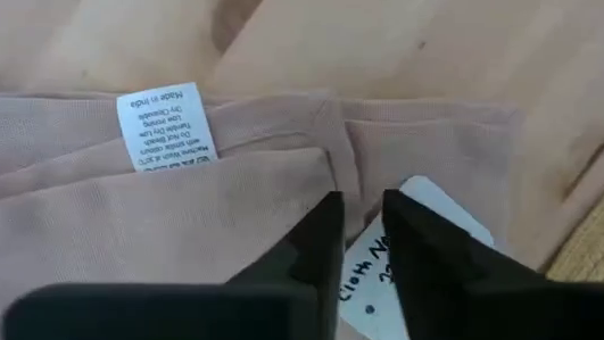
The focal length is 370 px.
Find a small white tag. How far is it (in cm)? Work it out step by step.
Pixel: (163, 122)
Edge pixels: (123, 136), (206, 120)
Span in the image = √((206 − 123)² + (136 − 120)²) = 85 px
True span ≈ 2.6 cm
Distance = focal length × true span ÷ span in the image = 370 × 2.6 ÷ 85 = 11.3 cm
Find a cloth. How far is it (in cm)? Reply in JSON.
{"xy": [74, 220], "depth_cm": 11.3}
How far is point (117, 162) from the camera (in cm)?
11.3
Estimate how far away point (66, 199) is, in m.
0.112
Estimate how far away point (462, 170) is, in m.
0.115
